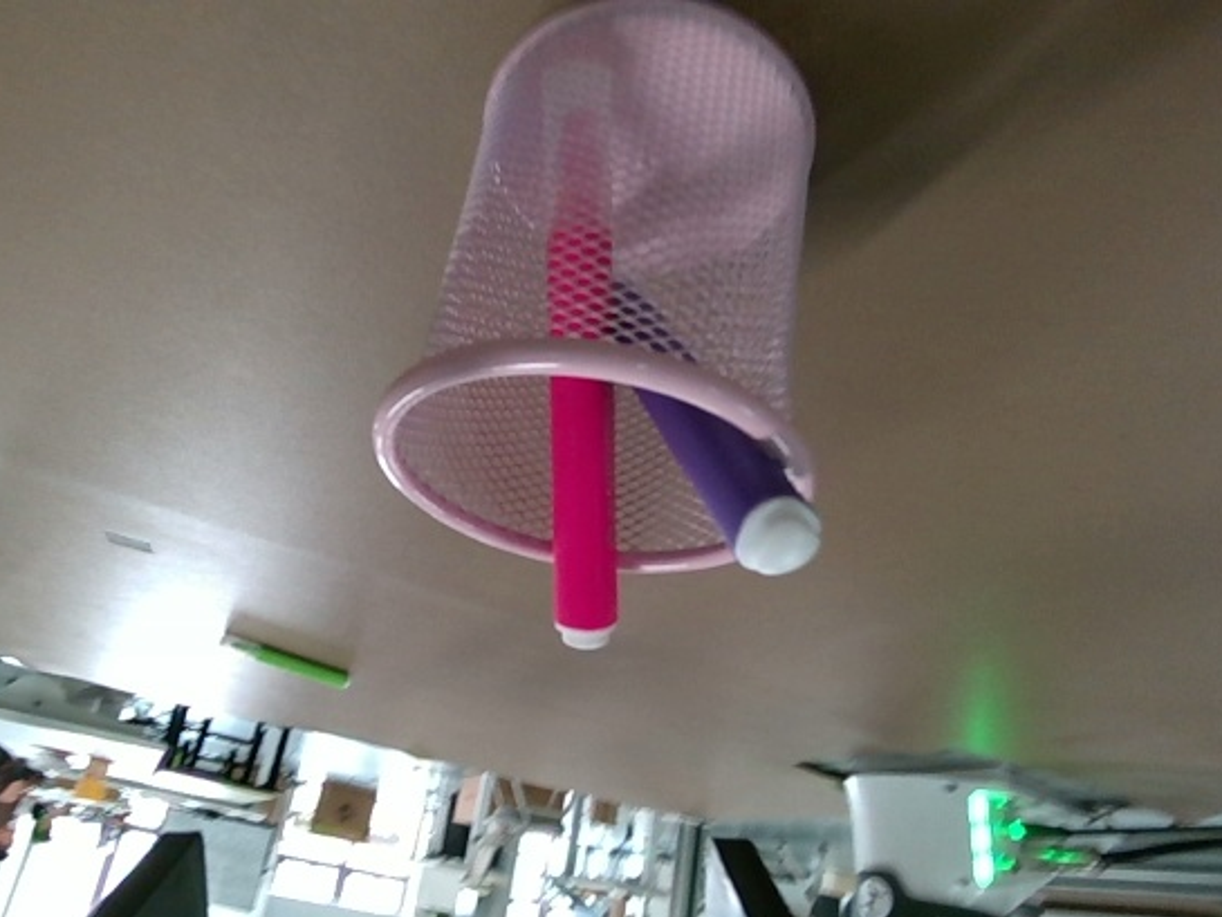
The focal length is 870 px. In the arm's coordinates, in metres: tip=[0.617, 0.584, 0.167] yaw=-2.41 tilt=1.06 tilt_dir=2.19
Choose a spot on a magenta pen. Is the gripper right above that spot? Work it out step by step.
Magenta pen: at (577, 429)
Where the gripper would land: (553, 401)
Error right in the picture ~ 0.007 m
Error up in the picture ~ 0.014 m (as if seen from straight overhead; perspective puts the point's pixel below the landing spot)
Picture right, in the arm's axes = (cos(yaw), sin(yaw)) = (cos(-2.41), sin(-2.41)) = (-0.744, -0.668)
Picture up, in the arm's axes = (-sin(yaw), cos(yaw)) = (0.668, -0.744)
Move = error right * picture right + error up * picture up = 0.007 * (-0.744, -0.668) + 0.014 * (0.668, -0.744) = (0.004, -0.015) m
Target = tip + move = (0.617, 0.584) + (0.004, -0.015) = (0.621, 0.569) m
Distance to move = sqrt(0.004**2 + (-0.015)**2) = 0.016 m
Lined up (within 0.02 m)? 0.016 < 0.02, so yes
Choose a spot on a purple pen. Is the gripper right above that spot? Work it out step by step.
Purple pen: at (718, 456)
Where the gripper would land: (553, 401)
Error right in the picture ~ 0.033 m
Error up in the picture ~ 0.039 m (as if seen from straight overhead; perspective puts the point's pixel below the landing spot)
Picture right, in the arm's axes = (cos(yaw), sin(yaw)) = (cos(-2.41), sin(-2.41)) = (-0.744, -0.668)
Picture up, in the arm's axes = (-sin(yaw), cos(yaw)) = (0.668, -0.744)
Move = error right * picture right + error up * picture up = 0.033 * (-0.744, -0.668) + 0.039 * (0.668, -0.744) = (0.002, -0.051) m
Target = tip + move = (0.617, 0.584) + (0.002, -0.051) = (0.619, 0.533) m
Distance to move = sqrt(0.002**2 + (-0.051)**2) = 0.051 m
Lined up (within 0.02 m)? 0.051 >= 0.02, so no
